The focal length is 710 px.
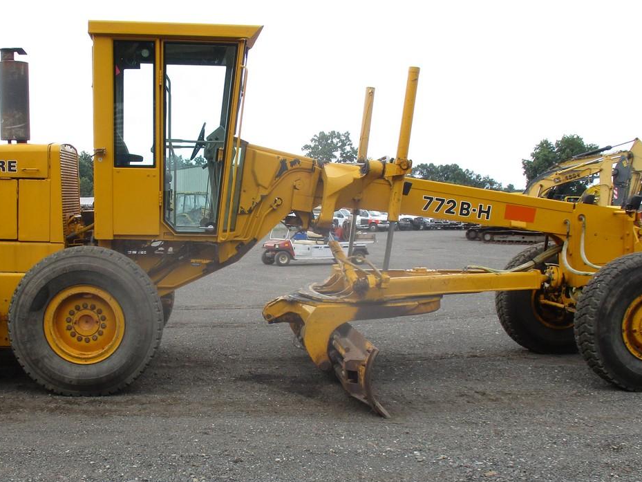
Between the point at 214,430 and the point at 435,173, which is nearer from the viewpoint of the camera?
the point at 214,430

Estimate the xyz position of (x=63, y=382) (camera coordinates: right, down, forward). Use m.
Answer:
(-2.05, 1.13, 5.46)

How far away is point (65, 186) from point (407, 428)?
3.60 m

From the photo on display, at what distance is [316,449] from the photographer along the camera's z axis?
4.46m

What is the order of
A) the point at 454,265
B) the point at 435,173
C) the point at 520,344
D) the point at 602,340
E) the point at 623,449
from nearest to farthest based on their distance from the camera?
the point at 623,449 → the point at 602,340 → the point at 520,344 → the point at 454,265 → the point at 435,173

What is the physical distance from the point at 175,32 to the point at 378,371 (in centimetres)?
356

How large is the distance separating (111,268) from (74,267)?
0.98 ft

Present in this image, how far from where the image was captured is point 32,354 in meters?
5.45

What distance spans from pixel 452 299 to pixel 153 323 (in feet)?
26.1

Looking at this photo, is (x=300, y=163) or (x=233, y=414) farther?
(x=300, y=163)

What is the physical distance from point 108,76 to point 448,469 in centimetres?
404

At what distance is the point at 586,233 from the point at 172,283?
402 cm

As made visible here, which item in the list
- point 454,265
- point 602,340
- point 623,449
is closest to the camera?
point 623,449

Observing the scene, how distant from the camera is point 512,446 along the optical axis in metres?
4.66

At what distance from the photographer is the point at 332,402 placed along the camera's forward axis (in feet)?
18.4

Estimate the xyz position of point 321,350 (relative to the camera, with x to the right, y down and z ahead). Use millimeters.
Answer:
(3, 925, 5970)

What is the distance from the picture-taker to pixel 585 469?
170 inches

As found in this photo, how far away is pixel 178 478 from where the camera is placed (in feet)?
12.9

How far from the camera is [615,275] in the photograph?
20.4ft

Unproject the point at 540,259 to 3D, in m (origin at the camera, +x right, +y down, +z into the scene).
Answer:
(2.20, 0.20, 7.40)

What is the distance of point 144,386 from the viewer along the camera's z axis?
5.95 meters

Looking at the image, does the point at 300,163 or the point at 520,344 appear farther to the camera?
the point at 520,344

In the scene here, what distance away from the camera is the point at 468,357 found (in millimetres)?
7527
